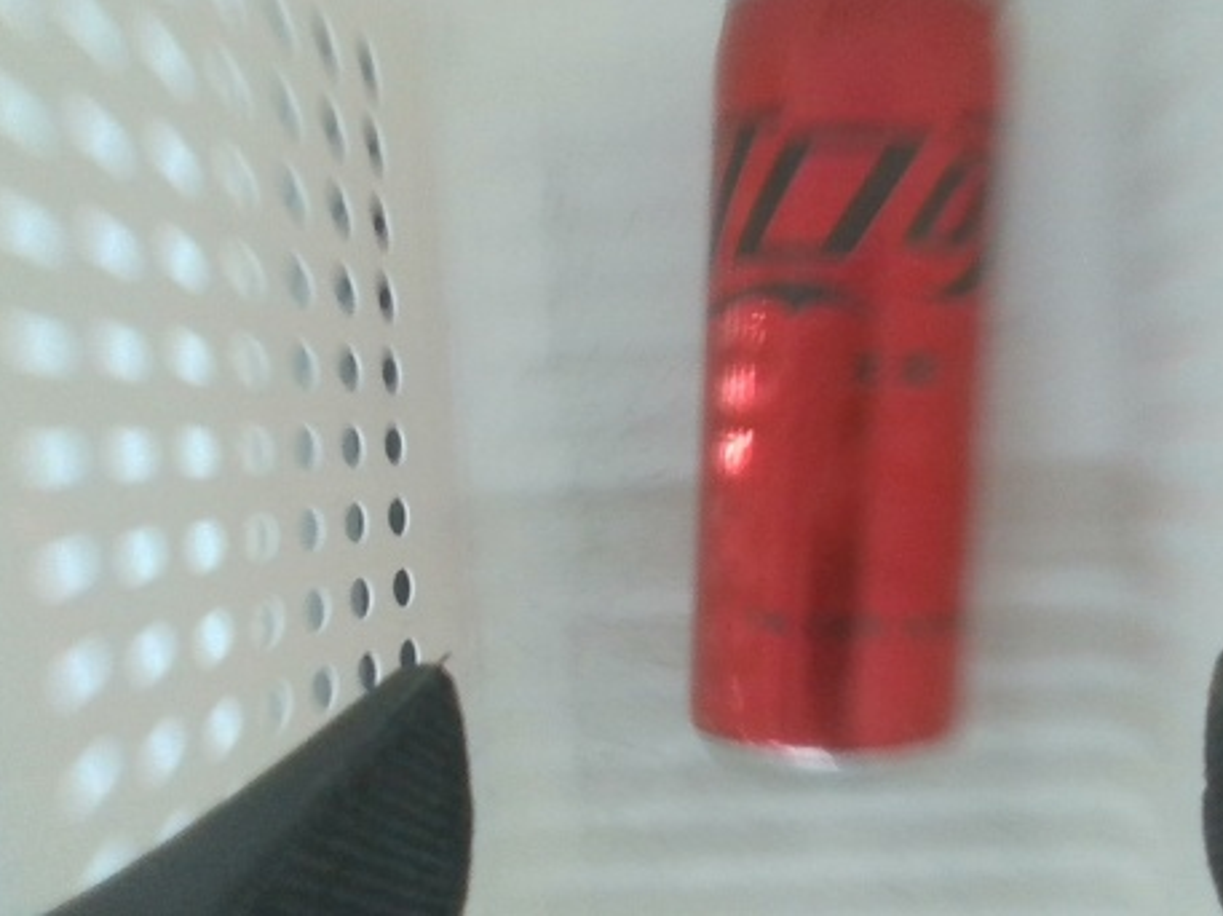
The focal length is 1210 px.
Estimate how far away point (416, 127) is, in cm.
25.1
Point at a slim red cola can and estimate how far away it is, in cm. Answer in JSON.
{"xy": [881, 504], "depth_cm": 21.0}
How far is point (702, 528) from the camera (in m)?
0.222
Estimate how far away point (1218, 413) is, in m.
0.268
